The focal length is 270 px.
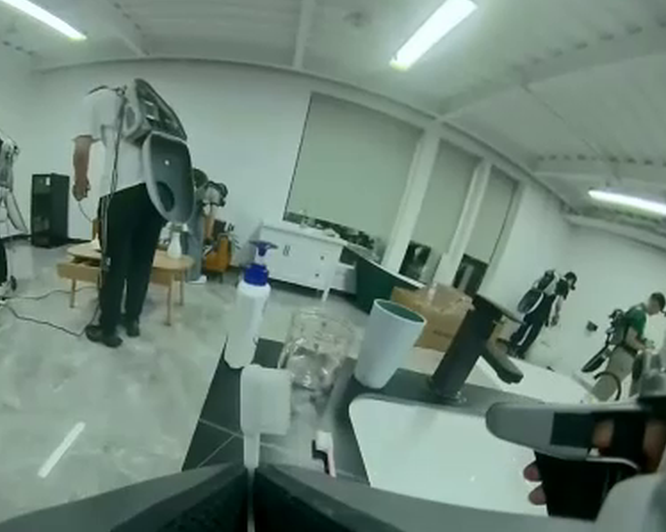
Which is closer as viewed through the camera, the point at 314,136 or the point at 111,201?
the point at 111,201

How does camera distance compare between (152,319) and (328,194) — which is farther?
(328,194)

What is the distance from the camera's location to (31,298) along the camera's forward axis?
1.29 meters

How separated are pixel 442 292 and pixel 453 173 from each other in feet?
6.66

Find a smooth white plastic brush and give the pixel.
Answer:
(260, 403)

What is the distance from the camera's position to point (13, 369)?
671 mm

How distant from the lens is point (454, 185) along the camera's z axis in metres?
4.14

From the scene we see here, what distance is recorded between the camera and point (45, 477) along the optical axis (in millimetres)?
372

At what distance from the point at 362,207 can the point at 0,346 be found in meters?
4.08

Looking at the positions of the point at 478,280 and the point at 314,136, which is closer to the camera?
the point at 314,136

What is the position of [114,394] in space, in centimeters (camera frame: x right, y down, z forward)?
(-101.8, 58.0, 89.0)

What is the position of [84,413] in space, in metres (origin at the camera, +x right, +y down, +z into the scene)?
(-1.047, 0.602, 0.703)

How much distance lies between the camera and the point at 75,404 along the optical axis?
715 mm

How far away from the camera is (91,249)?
4.940 feet

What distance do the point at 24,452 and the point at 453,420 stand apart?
1.38 m

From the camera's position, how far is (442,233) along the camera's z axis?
426.0cm

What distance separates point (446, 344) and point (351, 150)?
266.8 cm

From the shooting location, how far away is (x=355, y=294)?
3.85m
